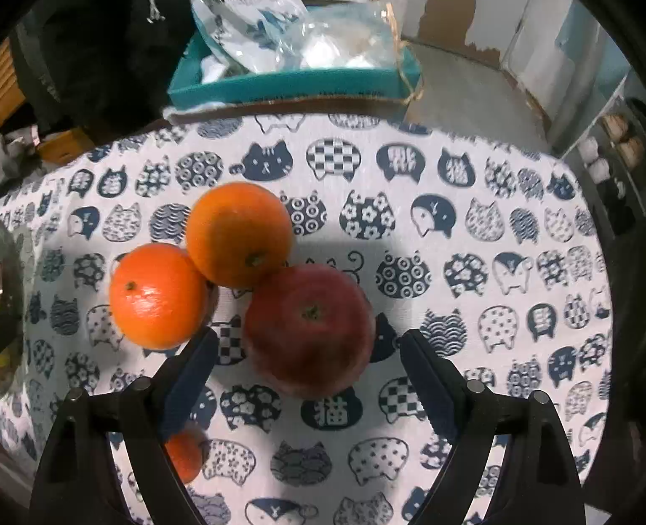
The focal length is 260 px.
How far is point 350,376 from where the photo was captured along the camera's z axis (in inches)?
4.38

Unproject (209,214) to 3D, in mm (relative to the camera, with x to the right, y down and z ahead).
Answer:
(-57, -24, 121)

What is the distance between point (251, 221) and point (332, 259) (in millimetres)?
71

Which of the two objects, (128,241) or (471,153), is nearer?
(128,241)

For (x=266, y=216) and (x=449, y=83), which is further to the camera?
(x=449, y=83)

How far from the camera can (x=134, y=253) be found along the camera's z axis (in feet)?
0.40

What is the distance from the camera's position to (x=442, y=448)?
135mm

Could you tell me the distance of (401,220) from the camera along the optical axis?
0.18m

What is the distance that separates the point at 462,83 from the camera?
0.86 metres

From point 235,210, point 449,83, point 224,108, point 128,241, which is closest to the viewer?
point 235,210

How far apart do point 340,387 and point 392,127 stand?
0.626ft

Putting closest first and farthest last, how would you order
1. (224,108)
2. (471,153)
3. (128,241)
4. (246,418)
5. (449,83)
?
(246,418) < (128,241) < (471,153) < (224,108) < (449,83)

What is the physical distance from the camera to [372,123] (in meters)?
0.19

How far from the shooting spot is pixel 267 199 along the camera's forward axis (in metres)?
0.13

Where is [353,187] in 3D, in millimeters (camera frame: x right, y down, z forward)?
(23, -55, 186)

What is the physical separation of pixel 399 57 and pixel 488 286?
292 millimetres

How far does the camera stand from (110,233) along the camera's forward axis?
166 mm

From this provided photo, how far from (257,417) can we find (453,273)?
170 millimetres

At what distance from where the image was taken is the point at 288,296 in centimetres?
11.5

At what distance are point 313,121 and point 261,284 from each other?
138mm

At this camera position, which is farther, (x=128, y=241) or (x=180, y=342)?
(x=128, y=241)

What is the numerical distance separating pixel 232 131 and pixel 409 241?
0.536 feet

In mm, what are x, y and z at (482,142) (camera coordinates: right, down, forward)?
(150, -110, 189)
